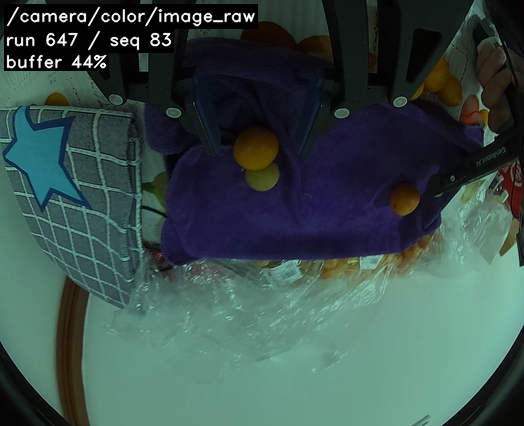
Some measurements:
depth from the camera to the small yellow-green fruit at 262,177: 15.8 cm
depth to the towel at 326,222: 24.3 cm
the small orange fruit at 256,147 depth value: 13.3 cm
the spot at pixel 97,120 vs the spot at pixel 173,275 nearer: the spot at pixel 97,120
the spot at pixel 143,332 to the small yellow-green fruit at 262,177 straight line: 23.8 cm
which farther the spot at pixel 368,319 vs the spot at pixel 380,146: the spot at pixel 368,319
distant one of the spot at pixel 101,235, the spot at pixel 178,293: the spot at pixel 178,293
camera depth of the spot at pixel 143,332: 18.5 cm
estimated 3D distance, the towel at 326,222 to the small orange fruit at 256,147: 15.4 cm
